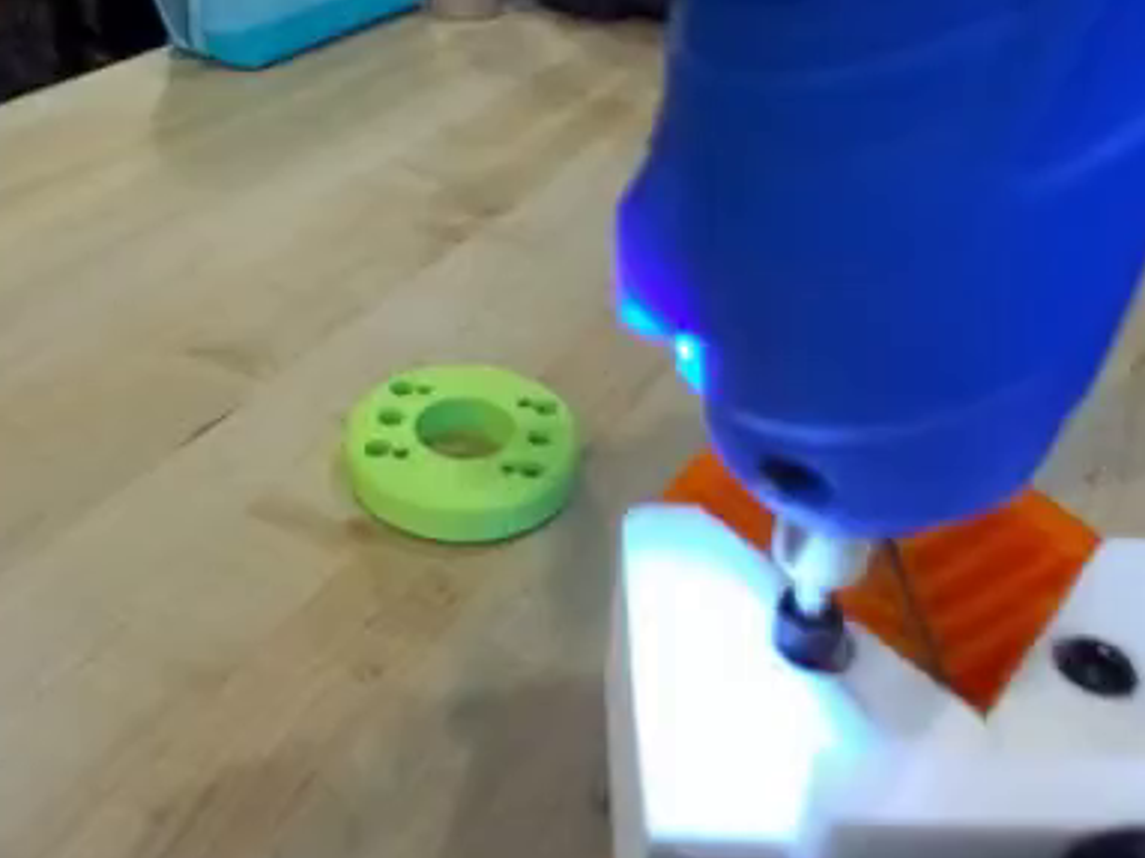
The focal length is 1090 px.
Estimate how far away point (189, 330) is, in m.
0.503
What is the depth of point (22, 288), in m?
0.521
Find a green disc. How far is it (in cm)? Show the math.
Position in the image: (464, 434)
Opposite edges: (345, 454), (578, 454)
Size in pixels = 578 - 345 = 233 px
Actual size ≈ 8.8 cm
Distance from the camera = focal length · actual size / size in pixels = 1090 · 8.8 / 233 = 41.2 cm
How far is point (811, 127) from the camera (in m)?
0.086
